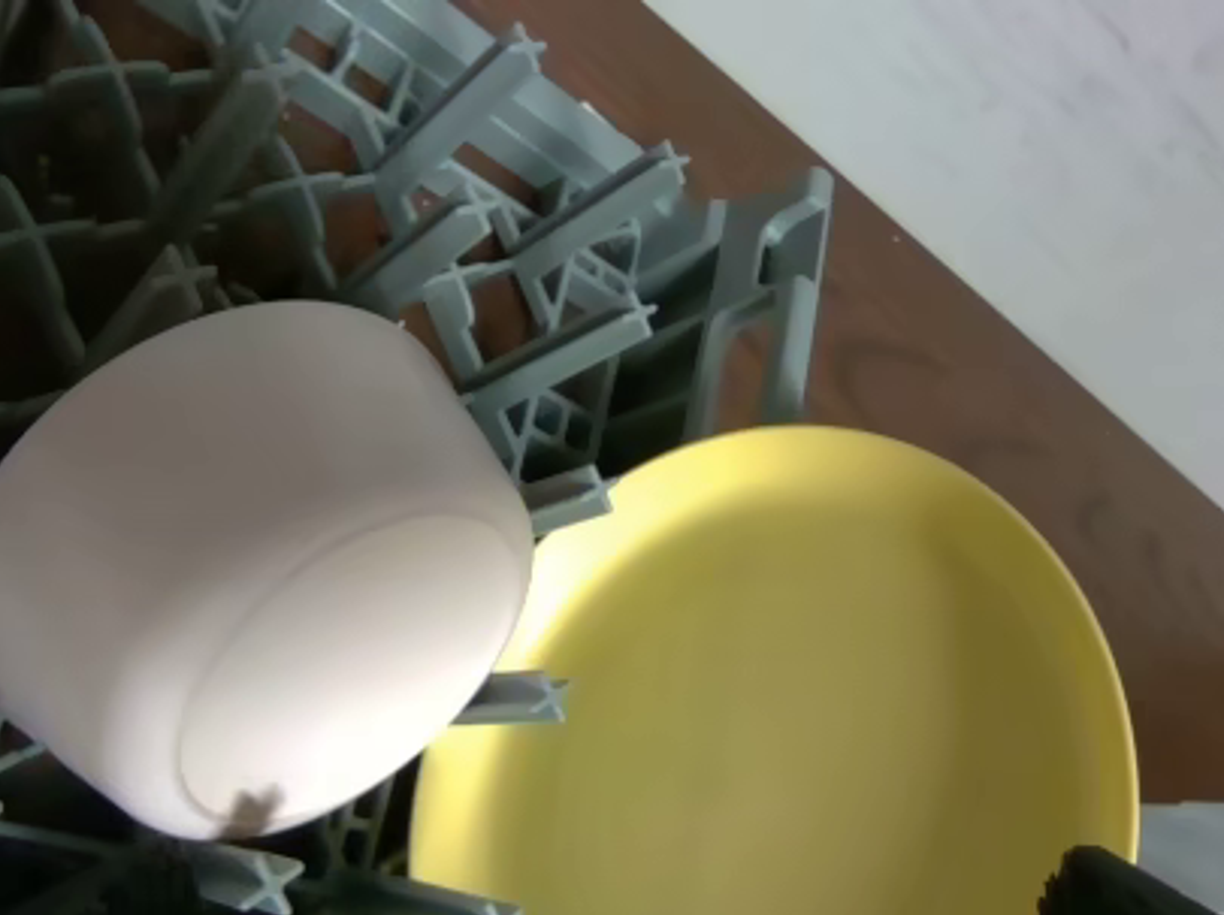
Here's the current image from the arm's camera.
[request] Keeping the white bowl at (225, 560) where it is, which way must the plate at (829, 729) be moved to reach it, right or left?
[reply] Left.
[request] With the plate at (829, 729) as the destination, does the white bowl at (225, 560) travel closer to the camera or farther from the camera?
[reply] Farther.
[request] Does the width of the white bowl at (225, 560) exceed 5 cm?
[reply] Yes.
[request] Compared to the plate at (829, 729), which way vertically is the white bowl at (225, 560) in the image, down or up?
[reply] Up.
